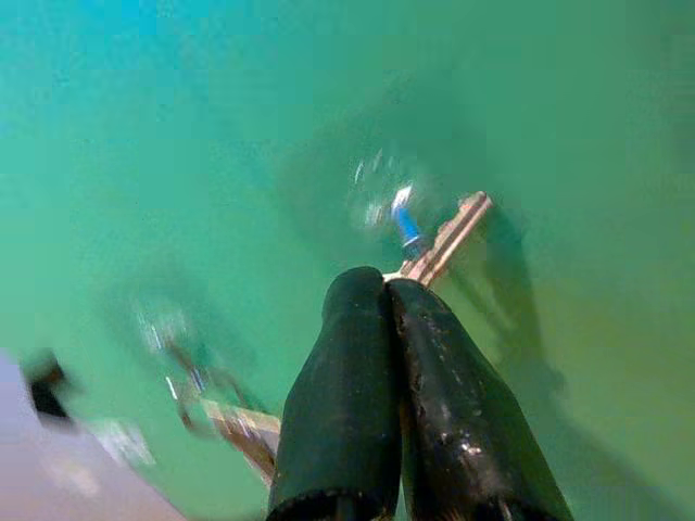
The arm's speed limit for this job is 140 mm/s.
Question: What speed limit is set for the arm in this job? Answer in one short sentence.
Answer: The arm's speed limit is 140 mm/s.

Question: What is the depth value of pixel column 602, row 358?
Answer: About 11.3 centimeters.

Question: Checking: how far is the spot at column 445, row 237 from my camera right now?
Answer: About 10.9 centimeters.

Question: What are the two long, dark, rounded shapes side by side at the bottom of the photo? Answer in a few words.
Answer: The gripper's fingers

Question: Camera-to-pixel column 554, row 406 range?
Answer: About 12.5 centimeters.

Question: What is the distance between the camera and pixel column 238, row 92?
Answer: About 11.3 centimeters.

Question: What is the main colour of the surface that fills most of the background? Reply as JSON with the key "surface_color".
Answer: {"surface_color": "green"}

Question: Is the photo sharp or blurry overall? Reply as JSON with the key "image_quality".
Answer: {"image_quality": "blurry"}

